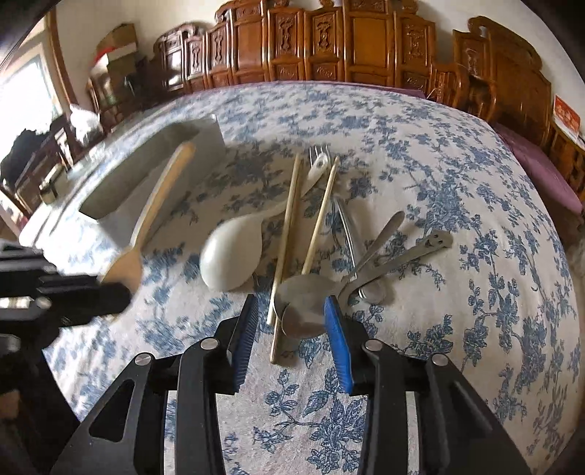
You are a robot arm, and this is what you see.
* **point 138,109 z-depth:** 1.238 metres
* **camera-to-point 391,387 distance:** 0.055 metres
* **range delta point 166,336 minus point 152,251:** -0.054 metres
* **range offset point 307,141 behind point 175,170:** 0.144 metres
